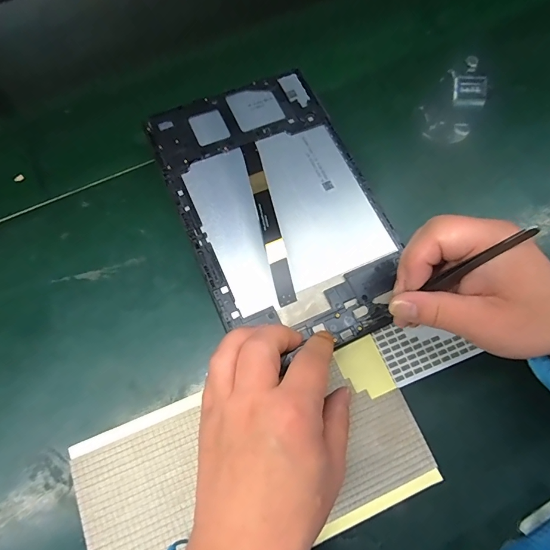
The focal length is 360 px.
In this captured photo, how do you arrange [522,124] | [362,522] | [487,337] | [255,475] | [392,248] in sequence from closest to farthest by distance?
1. [255,475]
2. [487,337]
3. [362,522]
4. [392,248]
5. [522,124]

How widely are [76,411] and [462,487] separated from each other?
28.2 centimetres

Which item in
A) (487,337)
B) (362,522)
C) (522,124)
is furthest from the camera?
(522,124)

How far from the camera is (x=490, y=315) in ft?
0.692

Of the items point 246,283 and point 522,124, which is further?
point 522,124

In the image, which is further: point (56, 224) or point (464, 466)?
point (56, 224)

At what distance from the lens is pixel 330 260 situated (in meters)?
0.280

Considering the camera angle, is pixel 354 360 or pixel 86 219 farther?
pixel 86 219

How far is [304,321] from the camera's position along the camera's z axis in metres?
0.263

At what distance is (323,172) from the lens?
0.304 m

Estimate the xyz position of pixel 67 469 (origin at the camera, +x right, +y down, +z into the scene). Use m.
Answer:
(-0.145, 0.135, 0.254)

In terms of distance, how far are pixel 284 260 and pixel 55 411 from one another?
7.92 inches

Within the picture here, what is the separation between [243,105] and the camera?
12.62 inches

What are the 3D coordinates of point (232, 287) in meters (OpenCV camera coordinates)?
(-0.031, 0.009, 0.271)

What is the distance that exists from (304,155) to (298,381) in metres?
0.191

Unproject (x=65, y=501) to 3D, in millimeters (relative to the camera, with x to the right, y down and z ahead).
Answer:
(-142, 153, 247)

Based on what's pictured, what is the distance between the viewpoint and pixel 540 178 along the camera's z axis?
1.111 ft

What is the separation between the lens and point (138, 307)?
0.290m

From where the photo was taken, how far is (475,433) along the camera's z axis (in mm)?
270

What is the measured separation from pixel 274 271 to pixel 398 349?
0.380 feet

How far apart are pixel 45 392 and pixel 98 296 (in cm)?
7.8

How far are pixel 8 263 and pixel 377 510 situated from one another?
0.338 metres

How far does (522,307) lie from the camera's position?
0.203 metres
